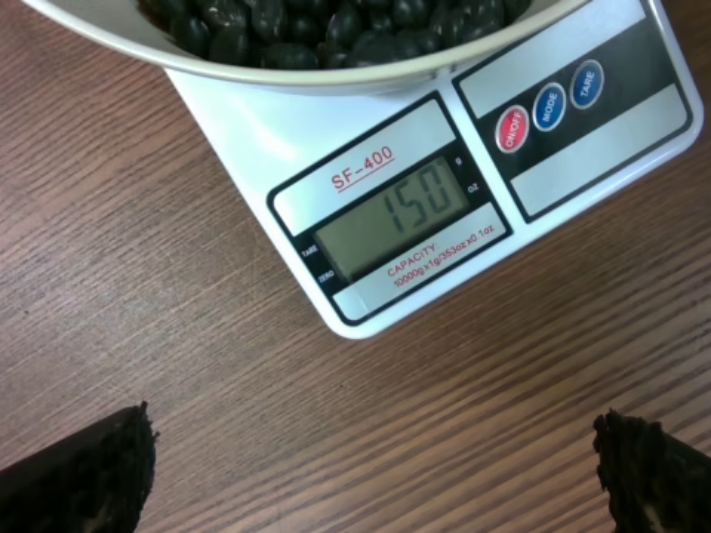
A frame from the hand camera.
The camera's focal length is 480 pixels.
<question>How far must the jaws travel forward to reach the level of the bowl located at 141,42?</question>
<answer>1.7 cm.</answer>
<question>what move, relative to the hand itself, reaches the display located at 381,227</question>
<answer>Approximately 0.2 cm to the left, 1.2 cm up and 8.4 cm forward.</answer>
<question>Up or down, going by the wrist camera, to point the end effector at the scale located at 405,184?</question>
<answer>Should be up.</answer>
<question>Q: in the end effector's frame, how should the end effector translate to align with the bowl?</question>
<answer>Jog 4.0 cm to the left and 7.1 cm up.</answer>
<question>Find the depth of the scale.</question>
<answer>Close to 16.3 cm.</answer>
